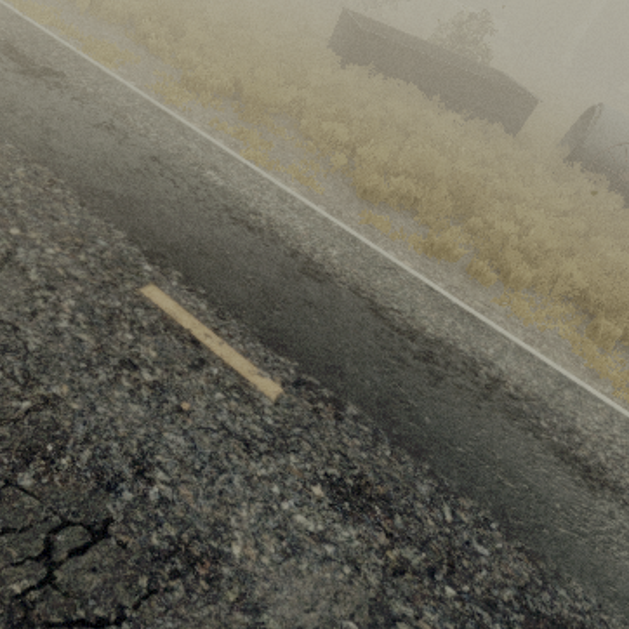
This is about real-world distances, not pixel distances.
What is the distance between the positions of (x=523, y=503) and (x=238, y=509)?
8.23 ft

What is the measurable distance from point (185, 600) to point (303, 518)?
976mm

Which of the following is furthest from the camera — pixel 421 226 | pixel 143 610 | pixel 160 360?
pixel 421 226

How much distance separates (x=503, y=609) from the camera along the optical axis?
156 inches

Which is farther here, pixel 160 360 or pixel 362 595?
pixel 160 360

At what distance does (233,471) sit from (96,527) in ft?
3.23

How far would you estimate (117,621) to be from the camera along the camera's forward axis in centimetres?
280

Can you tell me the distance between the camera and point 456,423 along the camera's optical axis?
5.27 m

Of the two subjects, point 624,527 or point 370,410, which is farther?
point 624,527

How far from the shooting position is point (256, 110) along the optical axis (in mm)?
9766

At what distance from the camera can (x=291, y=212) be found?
7272 mm

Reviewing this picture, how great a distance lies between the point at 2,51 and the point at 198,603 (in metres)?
7.84

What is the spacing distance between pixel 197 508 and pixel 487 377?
3.73m

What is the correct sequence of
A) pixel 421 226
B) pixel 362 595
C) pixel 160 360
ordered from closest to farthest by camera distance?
pixel 362 595 → pixel 160 360 → pixel 421 226

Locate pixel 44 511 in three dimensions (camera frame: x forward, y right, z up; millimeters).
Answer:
(3004, -1538, -1113)

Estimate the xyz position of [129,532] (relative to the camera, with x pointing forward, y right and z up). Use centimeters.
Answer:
(314, -108, -125)

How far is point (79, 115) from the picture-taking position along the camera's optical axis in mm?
6737

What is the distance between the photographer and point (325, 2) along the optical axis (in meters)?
23.9

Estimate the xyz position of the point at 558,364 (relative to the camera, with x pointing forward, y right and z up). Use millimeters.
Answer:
(7548, 2980, -596)

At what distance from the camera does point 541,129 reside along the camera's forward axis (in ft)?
65.3

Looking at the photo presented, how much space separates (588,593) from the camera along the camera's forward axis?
442 centimetres

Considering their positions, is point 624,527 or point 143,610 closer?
point 143,610

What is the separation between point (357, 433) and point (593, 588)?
197 cm
